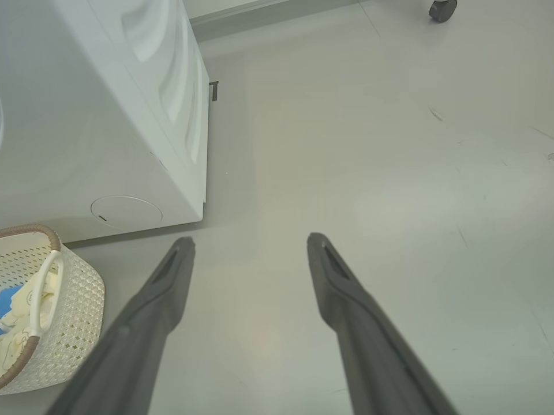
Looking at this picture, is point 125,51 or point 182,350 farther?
point 182,350

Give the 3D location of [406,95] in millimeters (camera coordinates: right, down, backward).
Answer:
(270, -234, -615)

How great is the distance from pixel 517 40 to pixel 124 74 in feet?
2.731

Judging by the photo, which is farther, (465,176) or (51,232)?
(465,176)

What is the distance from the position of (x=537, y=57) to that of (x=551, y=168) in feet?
1.017

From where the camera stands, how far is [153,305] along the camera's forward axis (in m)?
0.072

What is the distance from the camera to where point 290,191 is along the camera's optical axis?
527 mm

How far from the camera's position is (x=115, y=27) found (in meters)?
0.282

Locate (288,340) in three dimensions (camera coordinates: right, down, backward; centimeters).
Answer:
(1.6, 18.6, -40.1)

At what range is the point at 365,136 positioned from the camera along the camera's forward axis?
57.2 centimetres

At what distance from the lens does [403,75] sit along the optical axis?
0.650 metres

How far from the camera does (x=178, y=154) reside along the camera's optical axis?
1.348 ft

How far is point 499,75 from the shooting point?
2.005 ft

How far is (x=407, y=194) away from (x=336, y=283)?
46.1 centimetres

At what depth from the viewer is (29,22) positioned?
0.201 meters

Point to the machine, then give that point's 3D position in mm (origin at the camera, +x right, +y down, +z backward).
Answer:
(85, 144), at (-222, -73, -312)

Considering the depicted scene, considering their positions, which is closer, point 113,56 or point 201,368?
point 113,56

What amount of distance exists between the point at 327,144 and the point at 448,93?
275 mm
